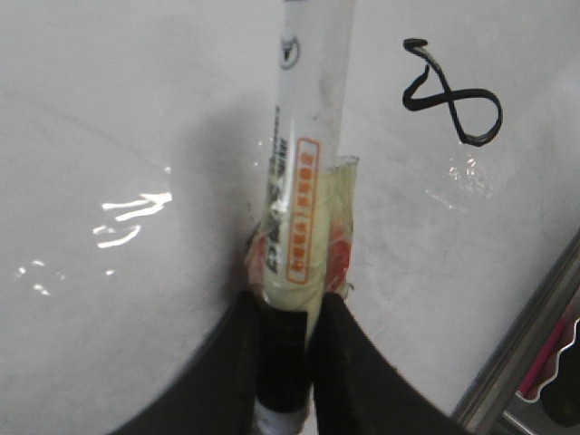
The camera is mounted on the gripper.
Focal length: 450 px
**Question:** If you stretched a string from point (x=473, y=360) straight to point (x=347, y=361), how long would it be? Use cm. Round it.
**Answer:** 14 centimeters

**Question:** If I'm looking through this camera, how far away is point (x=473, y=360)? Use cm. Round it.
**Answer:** 20 centimeters

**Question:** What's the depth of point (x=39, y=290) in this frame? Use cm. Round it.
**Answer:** 10 centimeters

